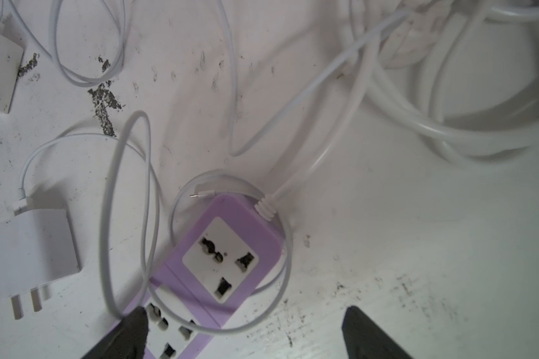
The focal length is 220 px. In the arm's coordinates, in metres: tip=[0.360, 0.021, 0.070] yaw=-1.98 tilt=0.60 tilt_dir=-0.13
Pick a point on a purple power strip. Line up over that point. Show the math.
Purple power strip: pixel (229, 206)
Spot straight below the gripper: (253, 295)
Gap right in the picture ≈ -0.013 m
Gap up in the picture ≈ 0.046 m
Picture right, in the arm's axes = (cos(yaw), sin(yaw)) = (cos(-1.98), sin(-1.98)) = (-0.398, -0.917)
Picture up, in the arm's axes = (-sin(yaw), cos(yaw)) = (0.917, -0.398)
Move = gap right × picture right + gap up × picture up = -0.013 × (-0.398, -0.917) + 0.046 × (0.917, -0.398) = (0.047, -0.006) m
Target = tip + move = (0.360, 0.021) + (0.047, -0.006) = (0.407, 0.015) m
Distance to move = √(0.047² + (-0.006)²) = 0.047 m
Lined up before moving (within 0.02 m)? 0.047 ≥ 0.02, so no
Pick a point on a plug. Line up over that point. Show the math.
Plug: pixel (30, 244)
Spot straight below the gripper: (253, 295)
Gap right in the picture ≈ -0.160 m
Gap up in the picture ≈ 0.022 m
Picture right, in the arm's axes = (cos(yaw), sin(yaw)) = (cos(-1.98), sin(-1.98)) = (-0.398, -0.917)
Picture up, in the arm's axes = (-sin(yaw), cos(yaw)) = (0.917, -0.398)
Move = gap right × picture right + gap up × picture up = -0.160 × (-0.398, -0.917) + 0.022 × (0.917, -0.398) = (0.084, 0.138) m
Target = tip + move = (0.360, 0.021) + (0.084, 0.138) = (0.444, 0.159) m
Distance to move = √(0.084² + 0.138²) = 0.162 m
Lined up before moving (within 0.02 m)? 0.162 ≥ 0.02, so no
